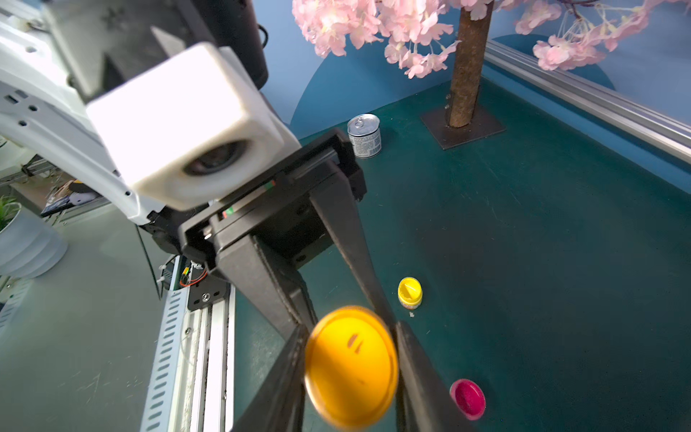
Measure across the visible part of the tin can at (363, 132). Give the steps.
True size ≈ 9.9 cm
Endpoints: (362, 114), (366, 157)
Apparent size = √((366 − 362)² + (157 − 114)²) = 43 px
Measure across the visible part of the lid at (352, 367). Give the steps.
True size ≈ 2.8 cm
Endpoints: (305, 367), (398, 367)
Apparent size = 398 − 305 = 93 px
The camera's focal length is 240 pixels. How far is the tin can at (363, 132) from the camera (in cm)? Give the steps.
Depth = focal length × true size / apparent size = 240 × 9.9 / 43 = 55.3 cm
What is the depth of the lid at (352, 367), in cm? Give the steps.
Depth = focal length × true size / apparent size = 240 × 2.8 / 93 = 7.2 cm
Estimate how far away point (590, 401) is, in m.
0.259
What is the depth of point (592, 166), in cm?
43.6
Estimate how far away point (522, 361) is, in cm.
29.1
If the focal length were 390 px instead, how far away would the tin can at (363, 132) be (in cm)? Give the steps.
Depth = focal length × true size / apparent size = 390 × 9.9 / 43 = 89.8 cm
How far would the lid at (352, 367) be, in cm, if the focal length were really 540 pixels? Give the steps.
Depth = focal length × true size / apparent size = 540 × 2.8 / 93 = 16.3 cm
